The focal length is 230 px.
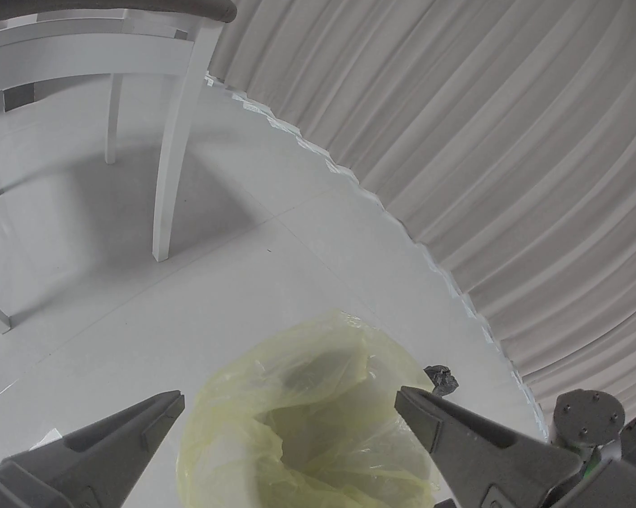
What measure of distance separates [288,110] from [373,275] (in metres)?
1.04

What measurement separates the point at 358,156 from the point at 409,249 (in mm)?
554

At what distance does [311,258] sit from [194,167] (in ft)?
1.52

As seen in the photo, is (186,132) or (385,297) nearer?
(186,132)

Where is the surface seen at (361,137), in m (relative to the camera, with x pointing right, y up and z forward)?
(0.232, 0.597, 1.141)

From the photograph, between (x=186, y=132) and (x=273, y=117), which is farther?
(x=273, y=117)

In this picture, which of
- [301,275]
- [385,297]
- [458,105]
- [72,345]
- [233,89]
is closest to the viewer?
[72,345]

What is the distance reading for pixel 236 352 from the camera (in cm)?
39.4

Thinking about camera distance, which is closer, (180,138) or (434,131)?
(180,138)

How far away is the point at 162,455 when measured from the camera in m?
0.22

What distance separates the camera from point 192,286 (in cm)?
42.2

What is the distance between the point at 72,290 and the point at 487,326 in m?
1.77

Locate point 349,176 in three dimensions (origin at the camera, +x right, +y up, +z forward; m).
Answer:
(0.178, 0.428, 1.279)

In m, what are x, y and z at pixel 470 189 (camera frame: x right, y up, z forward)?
(0.707, 0.307, 0.984)

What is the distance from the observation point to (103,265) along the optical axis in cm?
33.1

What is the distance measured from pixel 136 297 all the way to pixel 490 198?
137.5 centimetres

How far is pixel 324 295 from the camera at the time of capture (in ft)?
2.04

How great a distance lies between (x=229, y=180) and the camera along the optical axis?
0.70 meters

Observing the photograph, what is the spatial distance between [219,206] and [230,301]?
29.4 centimetres

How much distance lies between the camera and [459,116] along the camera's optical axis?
2.994 ft

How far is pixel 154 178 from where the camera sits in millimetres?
534

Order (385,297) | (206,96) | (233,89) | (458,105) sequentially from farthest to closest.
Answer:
(233,89), (206,96), (458,105), (385,297)

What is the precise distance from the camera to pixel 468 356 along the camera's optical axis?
0.90m
